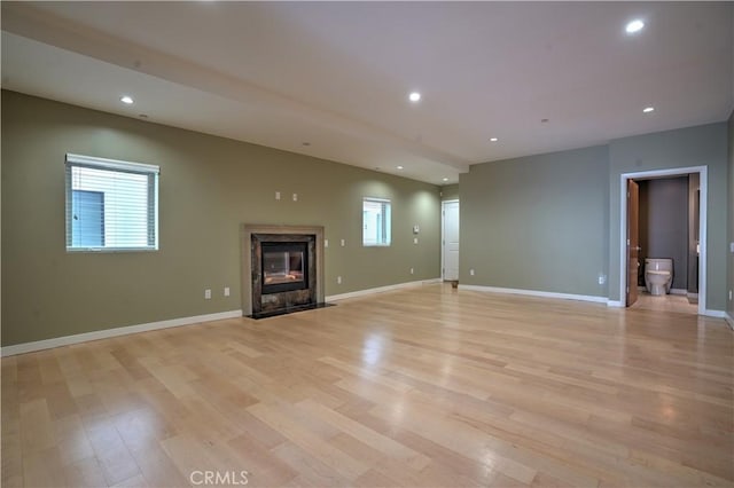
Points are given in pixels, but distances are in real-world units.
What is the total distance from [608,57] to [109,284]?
223 inches

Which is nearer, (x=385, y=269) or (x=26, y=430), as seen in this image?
(x=26, y=430)

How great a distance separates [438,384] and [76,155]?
14.5 feet

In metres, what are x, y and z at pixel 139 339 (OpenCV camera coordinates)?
(-2.60, 1.09, 3.99)

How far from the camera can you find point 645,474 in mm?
1665

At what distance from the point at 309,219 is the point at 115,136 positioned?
3.01m

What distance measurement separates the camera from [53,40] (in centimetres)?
265

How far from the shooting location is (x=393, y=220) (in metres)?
8.09

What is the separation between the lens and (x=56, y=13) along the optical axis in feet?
8.35

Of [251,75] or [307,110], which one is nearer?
[251,75]

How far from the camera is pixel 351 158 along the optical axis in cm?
643

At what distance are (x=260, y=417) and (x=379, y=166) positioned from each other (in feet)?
18.7

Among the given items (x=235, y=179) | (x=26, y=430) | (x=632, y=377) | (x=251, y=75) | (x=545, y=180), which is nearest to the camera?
(x=26, y=430)

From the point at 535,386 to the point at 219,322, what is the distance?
3991 mm

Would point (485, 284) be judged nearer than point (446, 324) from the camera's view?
No

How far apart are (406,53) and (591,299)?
5.45m

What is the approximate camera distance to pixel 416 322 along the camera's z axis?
4.76m

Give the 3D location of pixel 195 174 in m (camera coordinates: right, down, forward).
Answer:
(-2.35, -0.95, 4.80)

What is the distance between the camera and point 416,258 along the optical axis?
875 centimetres

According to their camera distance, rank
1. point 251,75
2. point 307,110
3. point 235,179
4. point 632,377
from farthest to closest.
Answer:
point 235,179 > point 307,110 > point 251,75 > point 632,377

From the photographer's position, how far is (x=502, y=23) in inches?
103

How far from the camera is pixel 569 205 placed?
6426 millimetres

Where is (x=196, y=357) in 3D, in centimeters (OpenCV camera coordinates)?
(-163, 109, 335)
